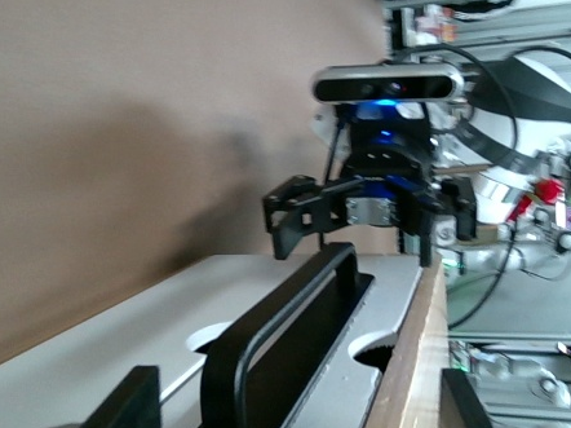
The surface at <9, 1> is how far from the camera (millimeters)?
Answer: 283 millimeters from the camera.
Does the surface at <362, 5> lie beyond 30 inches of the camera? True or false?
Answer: true
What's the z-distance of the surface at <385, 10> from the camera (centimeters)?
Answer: Around 142.1 centimeters.
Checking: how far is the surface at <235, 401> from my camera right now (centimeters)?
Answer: The camera is 16.0 centimeters from the surface at <235, 401>.
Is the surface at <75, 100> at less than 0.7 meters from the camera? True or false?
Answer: true
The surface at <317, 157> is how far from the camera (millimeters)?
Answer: The surface at <317, 157> sits about 784 millimeters away.
